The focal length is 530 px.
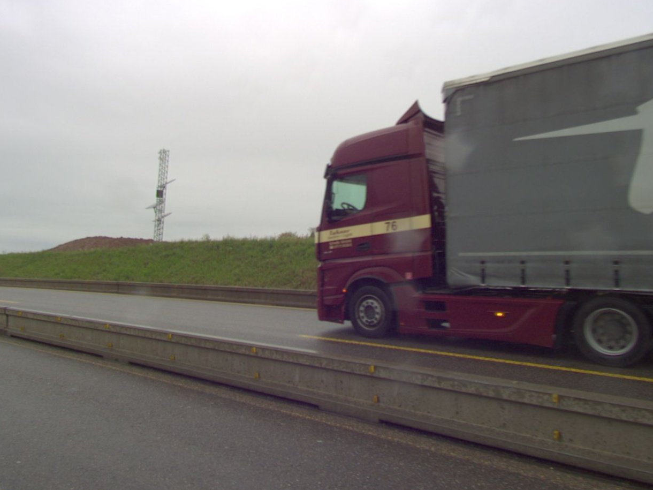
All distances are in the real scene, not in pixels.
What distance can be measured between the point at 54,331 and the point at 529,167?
26.0ft

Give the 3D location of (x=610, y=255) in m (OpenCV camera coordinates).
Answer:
(3.65, 0.12, 7.06)

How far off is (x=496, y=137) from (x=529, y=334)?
2797 mm

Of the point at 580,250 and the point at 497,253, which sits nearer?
the point at 580,250

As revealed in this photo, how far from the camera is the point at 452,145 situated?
8.37 m

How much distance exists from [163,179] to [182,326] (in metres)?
44.2

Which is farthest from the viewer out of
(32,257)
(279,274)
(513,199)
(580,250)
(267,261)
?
(32,257)

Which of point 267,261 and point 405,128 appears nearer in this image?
point 405,128

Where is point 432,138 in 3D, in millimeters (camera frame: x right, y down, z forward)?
(1689, -1646, 8590)

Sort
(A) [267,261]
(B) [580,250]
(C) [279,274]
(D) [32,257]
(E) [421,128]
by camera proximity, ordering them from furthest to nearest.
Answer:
(D) [32,257] > (A) [267,261] > (C) [279,274] > (E) [421,128] > (B) [580,250]

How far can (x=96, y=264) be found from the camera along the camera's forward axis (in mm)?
36208

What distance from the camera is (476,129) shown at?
8.15m

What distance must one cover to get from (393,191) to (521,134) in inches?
88.2

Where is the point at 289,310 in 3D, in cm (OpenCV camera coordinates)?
(-99, 173, 1447)

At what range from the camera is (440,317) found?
8533mm

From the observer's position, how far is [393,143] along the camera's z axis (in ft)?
29.7

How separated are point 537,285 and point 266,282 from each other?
18.0 m

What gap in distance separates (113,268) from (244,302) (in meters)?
21.2

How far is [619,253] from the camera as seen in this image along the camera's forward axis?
6979 millimetres

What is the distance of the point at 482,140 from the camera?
8095 millimetres

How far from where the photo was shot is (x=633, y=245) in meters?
6.92

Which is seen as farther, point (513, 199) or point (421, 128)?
point (421, 128)

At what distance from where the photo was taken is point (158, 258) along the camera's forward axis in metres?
33.2
